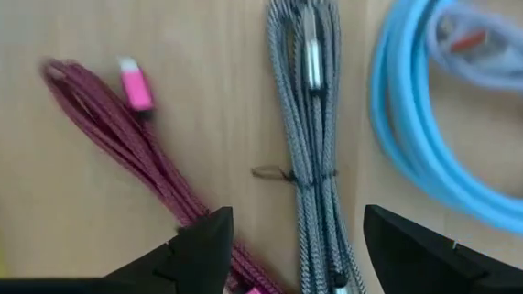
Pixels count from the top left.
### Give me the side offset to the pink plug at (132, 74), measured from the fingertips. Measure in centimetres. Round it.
left by 7

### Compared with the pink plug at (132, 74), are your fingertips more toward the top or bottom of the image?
bottom

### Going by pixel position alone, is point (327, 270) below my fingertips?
yes

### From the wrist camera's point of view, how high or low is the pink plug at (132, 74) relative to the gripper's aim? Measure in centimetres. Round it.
up by 5

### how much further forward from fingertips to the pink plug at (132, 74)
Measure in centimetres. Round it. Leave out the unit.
4

